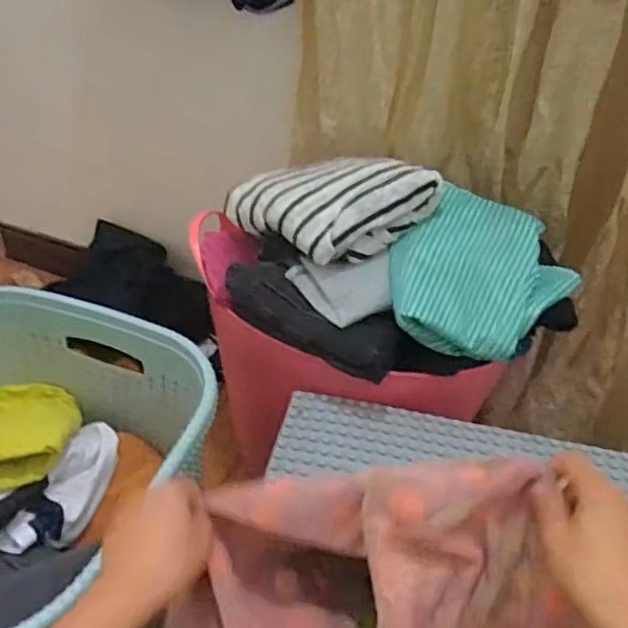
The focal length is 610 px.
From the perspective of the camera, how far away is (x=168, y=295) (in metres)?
1.30

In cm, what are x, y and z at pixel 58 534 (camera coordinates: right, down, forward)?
(-30.6, 26.4, 73.2)

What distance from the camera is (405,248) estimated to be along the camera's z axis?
72.9 centimetres

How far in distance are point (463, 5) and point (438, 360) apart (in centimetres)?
45.2

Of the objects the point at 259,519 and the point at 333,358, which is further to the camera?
the point at 333,358

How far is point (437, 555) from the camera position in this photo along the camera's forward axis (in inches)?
17.64

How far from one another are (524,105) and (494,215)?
0.507 feet

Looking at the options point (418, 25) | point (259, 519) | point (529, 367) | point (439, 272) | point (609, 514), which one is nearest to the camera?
point (609, 514)

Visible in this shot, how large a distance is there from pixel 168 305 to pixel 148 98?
429 mm

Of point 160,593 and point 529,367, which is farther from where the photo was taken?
point 529,367

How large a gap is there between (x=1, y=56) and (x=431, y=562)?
1185mm

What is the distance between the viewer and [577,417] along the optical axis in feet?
3.01

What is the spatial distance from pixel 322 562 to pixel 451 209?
1.421ft

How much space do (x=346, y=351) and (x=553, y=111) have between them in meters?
0.39

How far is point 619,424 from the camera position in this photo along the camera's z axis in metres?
0.93

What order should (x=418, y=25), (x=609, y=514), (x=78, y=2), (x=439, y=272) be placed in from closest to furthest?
(x=609, y=514) < (x=439, y=272) < (x=418, y=25) < (x=78, y=2)

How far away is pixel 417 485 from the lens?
1.466 ft

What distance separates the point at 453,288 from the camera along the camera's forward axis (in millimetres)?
713

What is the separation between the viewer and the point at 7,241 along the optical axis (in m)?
1.42

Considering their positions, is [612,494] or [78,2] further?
[78,2]

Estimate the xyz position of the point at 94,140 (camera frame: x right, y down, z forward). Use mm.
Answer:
(-448, -354, 1251)

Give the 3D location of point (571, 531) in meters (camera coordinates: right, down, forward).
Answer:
(0.167, 0.142, 0.398)

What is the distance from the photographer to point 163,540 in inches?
17.08
